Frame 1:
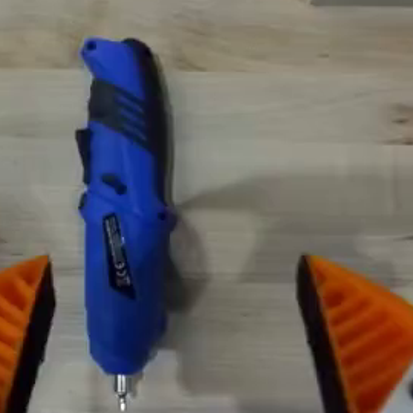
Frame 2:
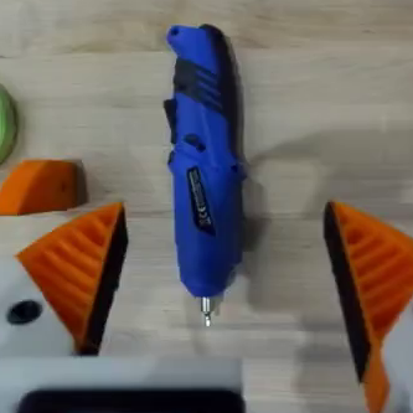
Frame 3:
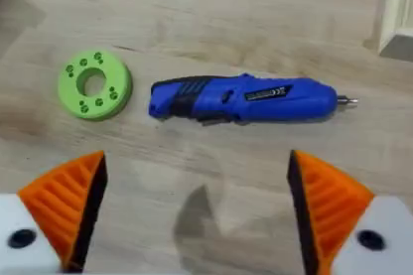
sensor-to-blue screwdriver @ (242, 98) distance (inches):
15.2
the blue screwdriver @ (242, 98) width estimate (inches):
2.0
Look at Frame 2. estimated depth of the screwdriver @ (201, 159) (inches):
12.9
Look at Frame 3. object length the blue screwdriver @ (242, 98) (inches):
8.0
